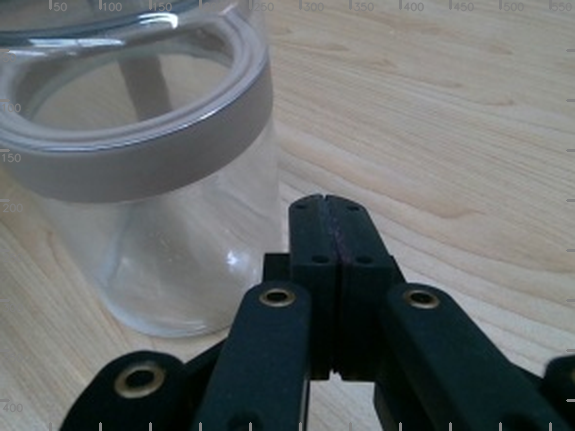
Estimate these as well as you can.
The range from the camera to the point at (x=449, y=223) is 7.5 inches.
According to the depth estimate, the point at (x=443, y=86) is 10.3 inches from the camera.
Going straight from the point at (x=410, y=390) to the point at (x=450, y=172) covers 6.5 inches.
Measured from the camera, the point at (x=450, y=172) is 8.3 inches away.
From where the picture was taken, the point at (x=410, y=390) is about 2.6 inches away.
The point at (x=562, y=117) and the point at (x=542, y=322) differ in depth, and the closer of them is the point at (x=542, y=322).
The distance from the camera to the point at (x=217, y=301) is 5.9 inches.
